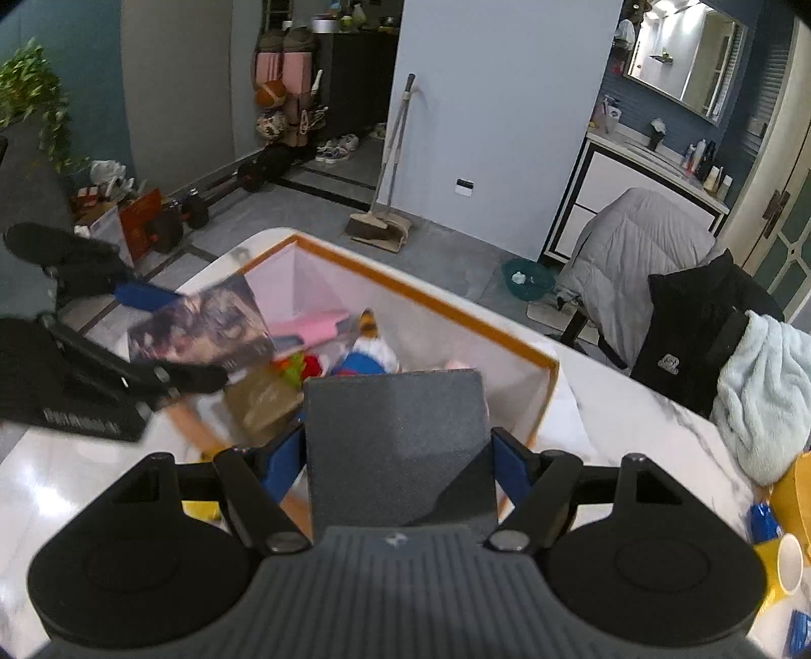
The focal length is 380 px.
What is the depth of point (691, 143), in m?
1.42
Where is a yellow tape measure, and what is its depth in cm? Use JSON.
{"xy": [200, 510], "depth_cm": 26.7}
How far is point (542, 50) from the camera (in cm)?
113.8
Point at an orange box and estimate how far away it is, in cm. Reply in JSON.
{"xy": [431, 299], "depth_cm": 34.2}
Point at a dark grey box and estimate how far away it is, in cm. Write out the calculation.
Location: (398, 446)
Opposite edges: (306, 463), (492, 452)
Apparent span = sqrt((492 - 306)^2 + (463 - 452)^2) = 186 px
True span: about 6.3 cm
Depth = focal length * true span / apparent span = 380 * 6.3 / 186 = 12.9 cm
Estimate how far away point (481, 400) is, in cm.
13.3
